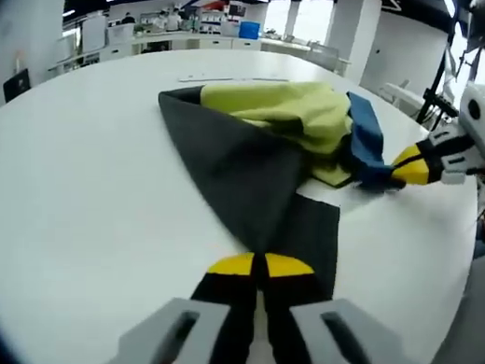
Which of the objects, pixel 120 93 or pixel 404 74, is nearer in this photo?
pixel 120 93

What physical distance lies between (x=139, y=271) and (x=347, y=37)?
15.963 ft

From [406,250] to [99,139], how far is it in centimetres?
38.2

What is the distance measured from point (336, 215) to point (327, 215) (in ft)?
0.034

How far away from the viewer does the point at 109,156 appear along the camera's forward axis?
0.188 meters

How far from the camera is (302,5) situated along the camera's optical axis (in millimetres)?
4004

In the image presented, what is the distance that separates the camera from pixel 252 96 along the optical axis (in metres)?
0.242

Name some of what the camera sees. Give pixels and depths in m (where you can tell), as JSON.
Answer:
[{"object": "white table", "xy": [64, 204]}, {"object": "garment", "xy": [278, 153], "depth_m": 0.175}]

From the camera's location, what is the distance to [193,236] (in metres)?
0.138

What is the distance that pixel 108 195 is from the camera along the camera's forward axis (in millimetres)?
152

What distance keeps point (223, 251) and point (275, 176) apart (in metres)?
0.073

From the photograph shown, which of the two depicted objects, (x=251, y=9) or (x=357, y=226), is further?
(x=251, y=9)

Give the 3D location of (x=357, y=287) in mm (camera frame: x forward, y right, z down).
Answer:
(114, 84, 81)

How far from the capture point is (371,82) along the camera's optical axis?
12.365ft

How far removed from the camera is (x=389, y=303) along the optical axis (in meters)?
0.099

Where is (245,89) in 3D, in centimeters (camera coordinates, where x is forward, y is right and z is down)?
(24.3, 0.3, -12.4)

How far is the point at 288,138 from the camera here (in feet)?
0.616
